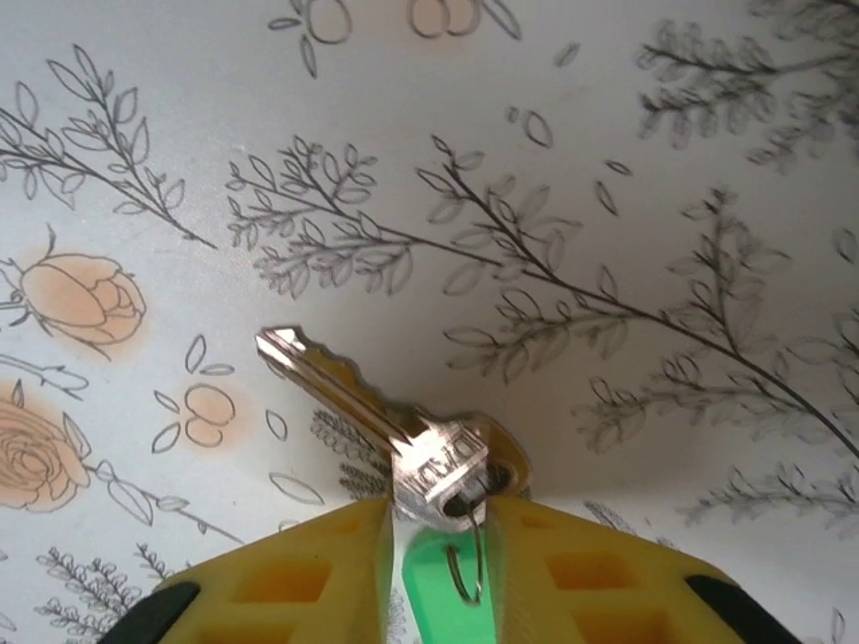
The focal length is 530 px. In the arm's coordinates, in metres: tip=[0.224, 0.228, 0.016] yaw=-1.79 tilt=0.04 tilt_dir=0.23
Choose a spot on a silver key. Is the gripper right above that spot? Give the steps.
Silver key: pixel (353, 392)
Spot straight below the gripper: (439, 495)
Offset right in the image ≈ -0.015 m
Offset up in the image ≈ 0.023 m
Image right, in the arm's axes = (cos(yaw), sin(yaw)) = (cos(-1.79), sin(-1.79)) = (-0.217, -0.976)
Image up, in the arm's axes = (-sin(yaw), cos(yaw)) = (0.976, -0.217)
Move = offset right · image right + offset up · image up = -0.015 · (-0.217, -0.976) + 0.023 · (0.976, -0.217) = (0.026, 0.010) m
New position = tip + move = (0.224, 0.228) + (0.026, 0.010) = (0.250, 0.238) m
Length of the move = √(0.026² + 0.010²) = 0.028 m
Lined up (within 0.02 m)? 0.028 ≥ 0.02, so no
